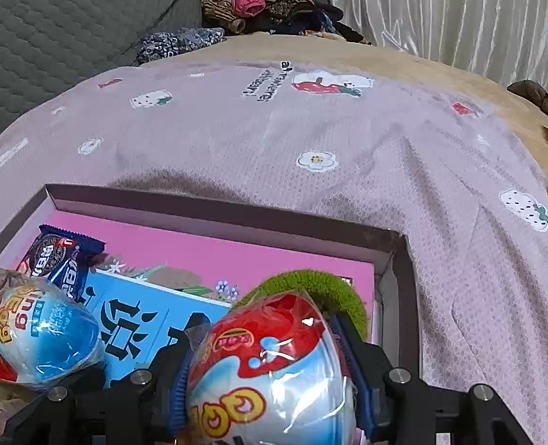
Between pixel (154,348) and pixel (322,86), the nearer to the camera turns out to be pixel (154,348).
Between pixel (266,308) and pixel (146,310), the nearer to the camera turns out to be pixel (266,308).
Between pixel (157,276) and pixel (333,11), the nearer to the camera turns out to be pixel (157,276).
The z-distance from the camera to pixel (30,345) is 8.0 cm.
The distance separating pixel (322,86) and pixel (157,276) is roughly 41.5 cm.
Taking depth into account, pixel (146,310) and pixel (30,345) are 8.2 cm apart.
From pixel (154,348) to pixel (266,308) it is 9.9 cm.
